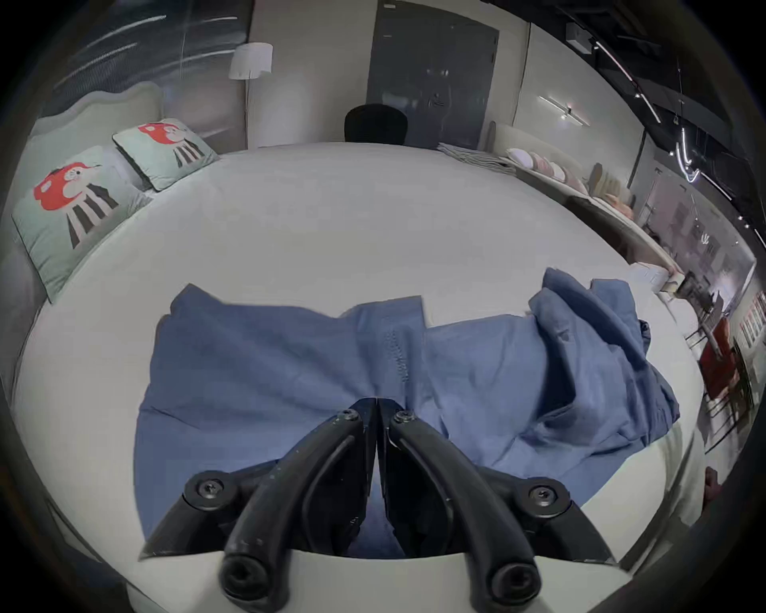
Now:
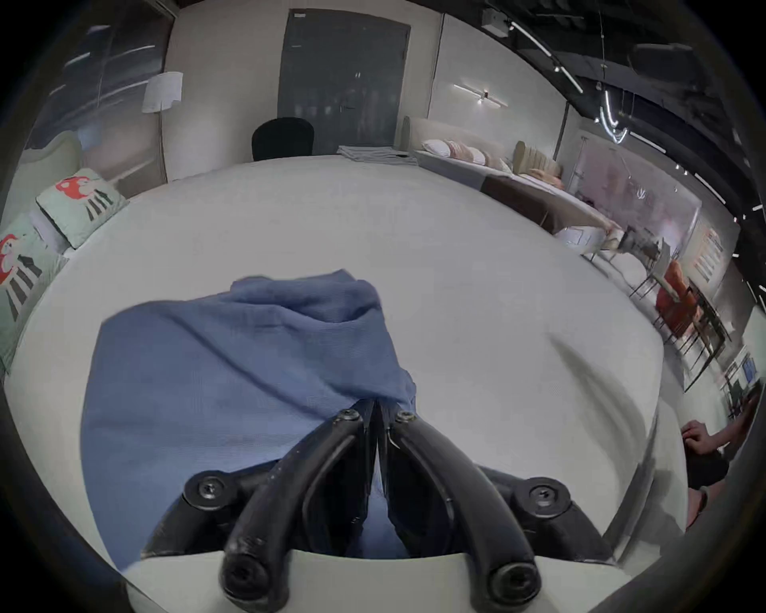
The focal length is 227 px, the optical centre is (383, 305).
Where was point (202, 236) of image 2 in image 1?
[361, 202]
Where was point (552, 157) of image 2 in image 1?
[626, 185]
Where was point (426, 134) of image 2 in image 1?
[510, 142]
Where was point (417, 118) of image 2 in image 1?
[502, 125]
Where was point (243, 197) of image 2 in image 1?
[378, 174]
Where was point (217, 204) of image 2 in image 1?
[352, 175]
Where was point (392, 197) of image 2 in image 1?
[519, 208]
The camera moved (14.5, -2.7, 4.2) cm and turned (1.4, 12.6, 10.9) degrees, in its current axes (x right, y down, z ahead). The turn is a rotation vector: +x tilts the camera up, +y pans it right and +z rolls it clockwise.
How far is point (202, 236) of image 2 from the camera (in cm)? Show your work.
Same point in image 1: (361, 202)
Lens distortion: too large to triangulate
Estimated depth ~ 26.2 cm
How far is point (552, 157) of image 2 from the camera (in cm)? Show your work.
Same point in image 1: (626, 185)
Lens distortion: too large to triangulate
Estimated depth ~ 341.8 cm
